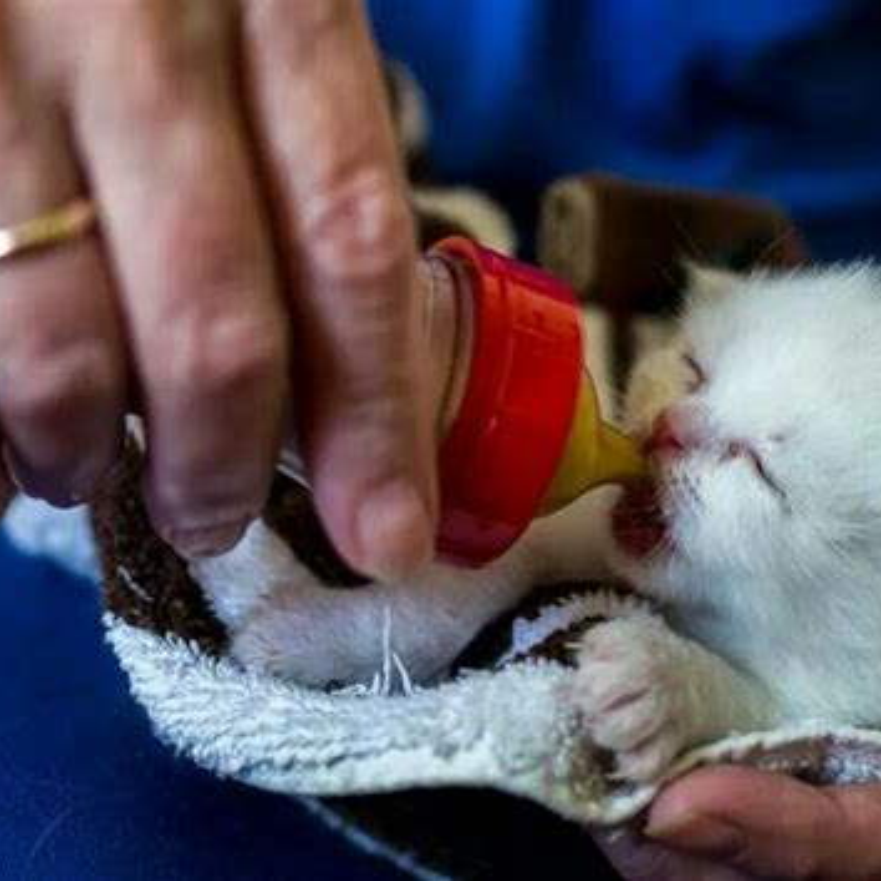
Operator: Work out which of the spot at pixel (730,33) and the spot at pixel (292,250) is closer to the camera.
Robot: The spot at pixel (292,250)
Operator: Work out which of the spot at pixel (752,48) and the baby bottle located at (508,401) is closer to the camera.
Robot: The baby bottle located at (508,401)
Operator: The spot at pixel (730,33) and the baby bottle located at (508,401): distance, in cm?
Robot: Roughly 19 cm
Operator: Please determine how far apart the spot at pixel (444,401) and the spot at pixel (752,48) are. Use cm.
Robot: Roughly 20 cm
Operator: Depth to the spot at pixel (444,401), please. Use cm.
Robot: Roughly 35 cm
